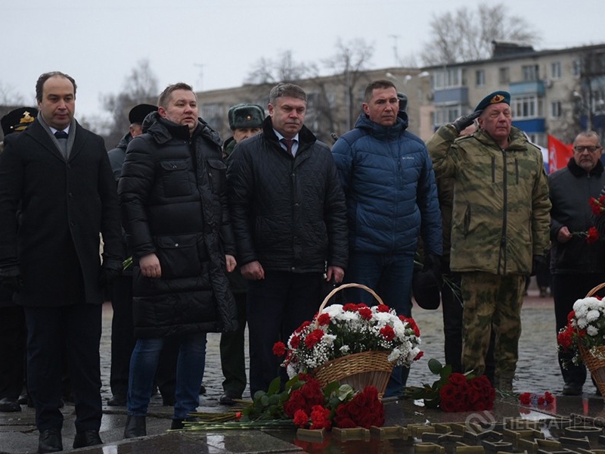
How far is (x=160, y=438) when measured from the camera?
6.60 metres

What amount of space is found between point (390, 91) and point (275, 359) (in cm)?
216

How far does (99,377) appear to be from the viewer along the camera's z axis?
7.36 m

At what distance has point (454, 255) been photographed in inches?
353

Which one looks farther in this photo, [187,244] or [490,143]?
[490,143]

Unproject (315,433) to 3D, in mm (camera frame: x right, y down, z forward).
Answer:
(77, 1200, 6762)

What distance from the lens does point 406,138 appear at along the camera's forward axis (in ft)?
28.8

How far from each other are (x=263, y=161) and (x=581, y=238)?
3093 mm

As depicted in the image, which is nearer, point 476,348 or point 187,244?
point 187,244

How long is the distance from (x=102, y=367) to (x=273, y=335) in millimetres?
3954

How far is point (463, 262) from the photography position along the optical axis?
886 cm

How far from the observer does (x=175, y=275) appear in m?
7.39

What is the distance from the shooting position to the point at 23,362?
9.14 meters

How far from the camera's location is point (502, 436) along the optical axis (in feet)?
22.5

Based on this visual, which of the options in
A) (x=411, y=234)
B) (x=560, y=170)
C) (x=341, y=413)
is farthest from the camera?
(x=560, y=170)

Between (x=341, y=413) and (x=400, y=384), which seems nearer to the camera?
(x=341, y=413)

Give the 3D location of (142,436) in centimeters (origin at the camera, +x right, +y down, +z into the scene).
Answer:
(-92, 121, 672)

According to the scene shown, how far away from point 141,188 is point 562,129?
243 feet

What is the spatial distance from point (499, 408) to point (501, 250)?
145 cm

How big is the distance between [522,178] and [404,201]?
106 cm

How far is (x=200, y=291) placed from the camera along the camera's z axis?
7.44 metres

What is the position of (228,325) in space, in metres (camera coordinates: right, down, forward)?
(-0.48, 0.63, 7.46)

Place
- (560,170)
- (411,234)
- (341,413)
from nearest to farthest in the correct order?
(341,413), (411,234), (560,170)
